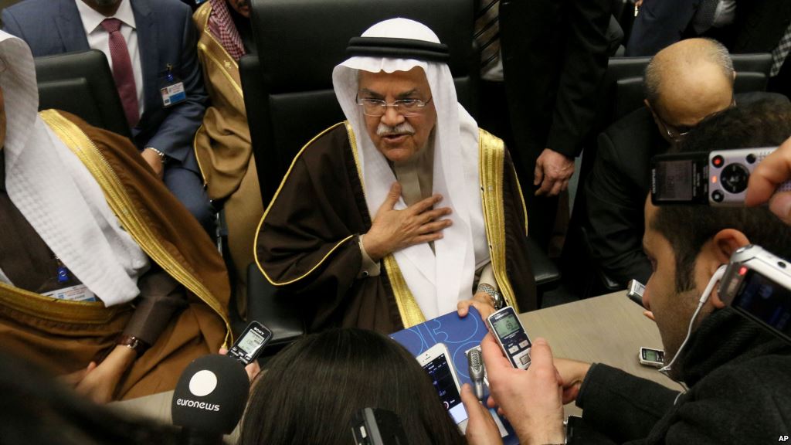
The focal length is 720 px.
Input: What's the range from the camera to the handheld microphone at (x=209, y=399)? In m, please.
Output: 0.931 m
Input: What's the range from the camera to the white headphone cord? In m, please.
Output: 0.924 m
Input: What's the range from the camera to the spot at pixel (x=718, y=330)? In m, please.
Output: 0.901 m
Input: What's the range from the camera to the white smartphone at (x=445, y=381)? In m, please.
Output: 1.111 m
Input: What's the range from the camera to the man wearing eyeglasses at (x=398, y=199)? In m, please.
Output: 1.490 m
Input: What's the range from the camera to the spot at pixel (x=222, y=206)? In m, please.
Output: 1.931 m
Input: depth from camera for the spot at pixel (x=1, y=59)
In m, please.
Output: 1.240 m
